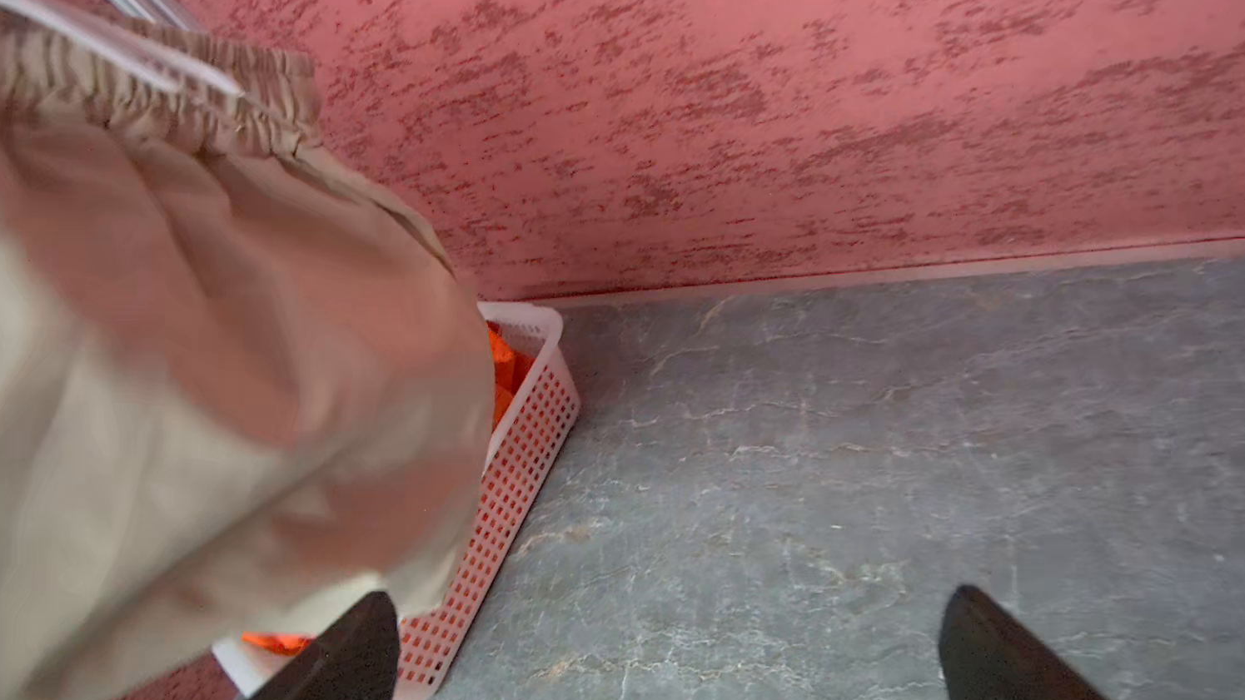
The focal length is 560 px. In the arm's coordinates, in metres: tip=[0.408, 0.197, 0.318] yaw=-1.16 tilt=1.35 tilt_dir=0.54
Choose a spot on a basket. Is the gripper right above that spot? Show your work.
Basket: at (530, 458)
Going straight down, the gripper lands: below the picture
Error right in the picture ≈ -0.268 m
Error up in the picture ≈ 0.264 m
Picture right, in the arm's axes = (cos(yaw), sin(yaw)) = (cos(-1.16), sin(-1.16)) = (0.399, -0.917)
Picture up, in the arm's axes = (-sin(yaw), cos(yaw)) = (0.917, 0.399)
Move = error right × picture right + error up × picture up = -0.268 × (0.399, -0.917) + 0.264 × (0.917, 0.399) = (0.135, 0.351) m
Goal = tip + move = (0.408, 0.197) + (0.135, 0.351) = (0.543, 0.548) m
Distance to move = √(0.135² + 0.351²) = 0.376 m
Lined up (within 0.02 m)? 0.376 ≥ 0.02, so no
